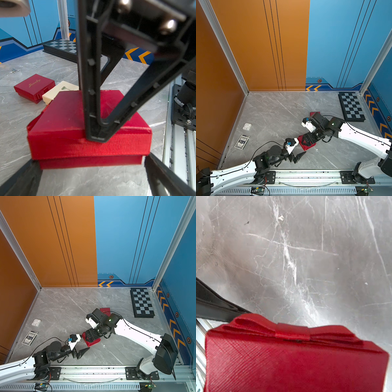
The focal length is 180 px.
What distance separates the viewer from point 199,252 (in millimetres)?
314

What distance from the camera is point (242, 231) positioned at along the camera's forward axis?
0.282 metres

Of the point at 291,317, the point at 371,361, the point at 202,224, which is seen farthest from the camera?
the point at 202,224

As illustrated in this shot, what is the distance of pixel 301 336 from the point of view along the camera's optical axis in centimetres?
8.5

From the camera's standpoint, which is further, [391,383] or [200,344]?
[200,344]

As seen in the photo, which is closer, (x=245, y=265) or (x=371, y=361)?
(x=371, y=361)

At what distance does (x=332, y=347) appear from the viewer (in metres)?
0.082

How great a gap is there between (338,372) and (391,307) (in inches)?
6.24

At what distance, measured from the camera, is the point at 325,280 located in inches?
9.33

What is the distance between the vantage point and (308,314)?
24.5 centimetres

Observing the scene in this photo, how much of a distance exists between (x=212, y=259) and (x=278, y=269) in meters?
0.120

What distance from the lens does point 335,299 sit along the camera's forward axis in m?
0.233

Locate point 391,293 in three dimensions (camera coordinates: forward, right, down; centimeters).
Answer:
(21.1, 10.8, 0.0)

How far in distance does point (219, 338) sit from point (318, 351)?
0.148 ft

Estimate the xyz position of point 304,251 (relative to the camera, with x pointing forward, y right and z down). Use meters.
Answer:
(0.247, 0.013, -0.050)

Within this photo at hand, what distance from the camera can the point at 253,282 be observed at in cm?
27.6

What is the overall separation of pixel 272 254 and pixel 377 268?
13.6cm

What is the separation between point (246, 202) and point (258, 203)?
2.1 cm

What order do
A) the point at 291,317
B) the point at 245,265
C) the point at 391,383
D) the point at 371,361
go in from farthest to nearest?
the point at 245,265
the point at 291,317
the point at 391,383
the point at 371,361

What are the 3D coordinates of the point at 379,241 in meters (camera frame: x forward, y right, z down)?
(0.216, 0.095, -0.053)

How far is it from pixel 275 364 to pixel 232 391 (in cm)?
2.4

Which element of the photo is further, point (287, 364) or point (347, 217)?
point (347, 217)

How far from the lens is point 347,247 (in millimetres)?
228
